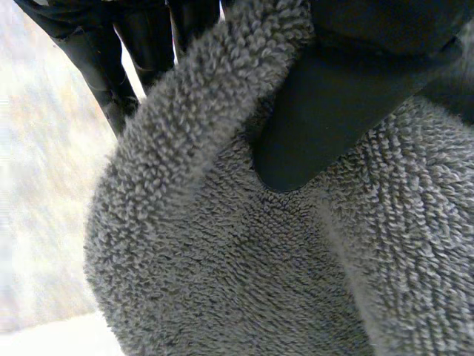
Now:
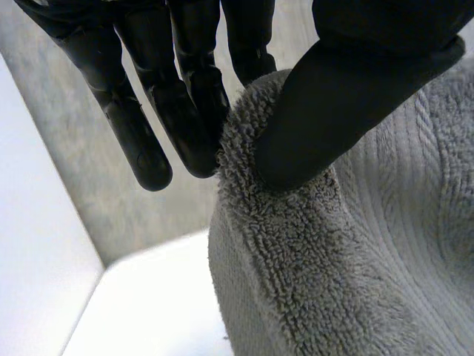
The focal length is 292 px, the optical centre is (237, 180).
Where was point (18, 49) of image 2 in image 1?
out of view
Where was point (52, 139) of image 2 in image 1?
out of view
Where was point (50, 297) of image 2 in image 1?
out of view
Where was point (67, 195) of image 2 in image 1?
out of view
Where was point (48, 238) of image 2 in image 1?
out of view
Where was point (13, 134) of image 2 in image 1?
out of view
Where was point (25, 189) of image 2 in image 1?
out of view
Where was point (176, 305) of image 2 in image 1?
out of view
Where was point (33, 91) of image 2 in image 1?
out of view
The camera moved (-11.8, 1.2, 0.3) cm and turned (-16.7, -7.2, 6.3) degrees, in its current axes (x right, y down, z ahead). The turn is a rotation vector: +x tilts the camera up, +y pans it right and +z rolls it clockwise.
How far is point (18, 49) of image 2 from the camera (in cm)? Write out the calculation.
Same point in image 1: out of view, so can't triangulate
Estimated depth ≈ 51.9 cm
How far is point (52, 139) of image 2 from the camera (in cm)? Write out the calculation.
Same point in image 1: out of view, so can't triangulate
Estimated depth ≈ 56.4 cm
